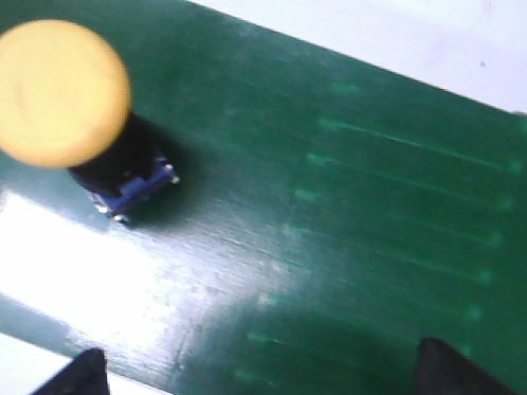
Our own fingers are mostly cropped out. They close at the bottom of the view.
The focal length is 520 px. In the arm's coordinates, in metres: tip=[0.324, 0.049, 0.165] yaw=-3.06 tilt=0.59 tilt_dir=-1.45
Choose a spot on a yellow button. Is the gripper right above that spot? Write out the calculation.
Yellow button: at (52, 94)
Where the gripper would land: (273, 376)
Gap right in the image: about -0.050 m
Gap up in the image: about 0.069 m
Image right, in the arm's axes = (cos(yaw), sin(yaw)) = (cos(-3.06), sin(-3.06)) = (-0.997, -0.082)
Image up, in the arm's axes = (-sin(yaw), cos(yaw)) = (0.082, -0.997)
Move = gap right * image right + gap up * image up = -0.050 * (-0.997, -0.082) + 0.069 * (0.082, -0.997) = (0.056, -0.065) m
Goal = tip + move = (0.324, 0.049) + (0.056, -0.065) = (0.380, -0.016) m
Length of the move = sqrt(0.056^2 + (-0.065)^2) = 0.086 m
Lined up (within 0.02 m)? 0.086 >= 0.02, so no
